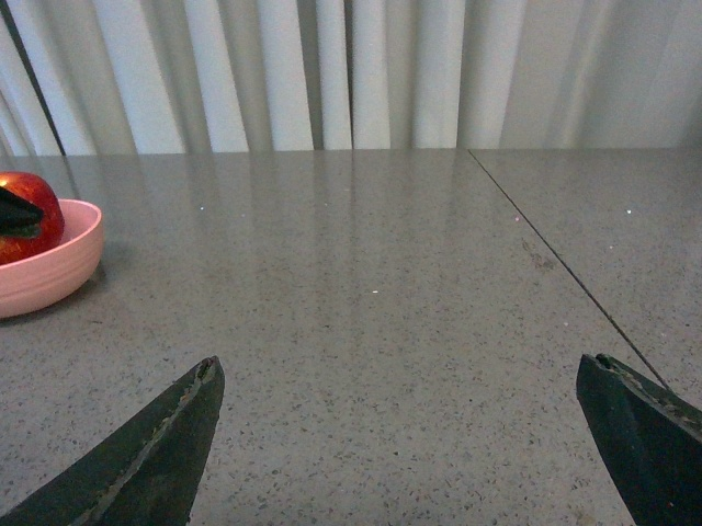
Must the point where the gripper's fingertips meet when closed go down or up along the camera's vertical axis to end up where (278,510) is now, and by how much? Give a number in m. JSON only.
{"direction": "down", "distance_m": 0.087}

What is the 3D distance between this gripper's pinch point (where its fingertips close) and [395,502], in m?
0.129

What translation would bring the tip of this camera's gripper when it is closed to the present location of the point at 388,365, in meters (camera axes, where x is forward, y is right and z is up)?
(0.176, 0.016, -0.039)

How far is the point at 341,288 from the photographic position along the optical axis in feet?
1.166

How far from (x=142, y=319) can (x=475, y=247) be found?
0.295 meters

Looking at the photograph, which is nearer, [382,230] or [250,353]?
[250,353]

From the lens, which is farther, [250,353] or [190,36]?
[190,36]

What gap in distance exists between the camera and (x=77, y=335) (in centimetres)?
30.8

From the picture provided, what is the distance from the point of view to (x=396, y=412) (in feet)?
0.796

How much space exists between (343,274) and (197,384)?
29.1cm

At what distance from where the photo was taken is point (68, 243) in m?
0.304

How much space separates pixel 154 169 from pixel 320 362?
502 millimetres

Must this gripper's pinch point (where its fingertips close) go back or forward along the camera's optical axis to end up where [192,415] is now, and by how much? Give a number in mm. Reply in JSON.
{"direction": "back", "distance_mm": 17}

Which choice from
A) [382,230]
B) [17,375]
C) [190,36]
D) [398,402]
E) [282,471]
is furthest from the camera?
[190,36]

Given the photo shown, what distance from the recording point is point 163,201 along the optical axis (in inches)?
21.20

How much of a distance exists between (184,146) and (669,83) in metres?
0.786

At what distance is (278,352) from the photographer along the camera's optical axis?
0.948 ft

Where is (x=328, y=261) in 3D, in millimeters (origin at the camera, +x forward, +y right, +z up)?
(397, -21, 6)

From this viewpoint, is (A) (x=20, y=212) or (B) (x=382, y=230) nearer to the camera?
(A) (x=20, y=212)

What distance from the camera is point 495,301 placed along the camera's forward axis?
13.23 inches

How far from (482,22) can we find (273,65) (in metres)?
0.318

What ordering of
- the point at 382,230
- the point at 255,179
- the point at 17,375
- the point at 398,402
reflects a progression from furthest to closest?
1. the point at 255,179
2. the point at 382,230
3. the point at 17,375
4. the point at 398,402

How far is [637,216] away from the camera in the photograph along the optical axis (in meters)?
0.473

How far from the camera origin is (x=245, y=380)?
10.48 inches

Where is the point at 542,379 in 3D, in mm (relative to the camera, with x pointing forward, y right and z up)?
(263, 115, -67)

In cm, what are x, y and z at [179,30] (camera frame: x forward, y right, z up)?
(65.3, -26.0, 36.0)

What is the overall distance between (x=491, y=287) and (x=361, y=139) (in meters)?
0.444
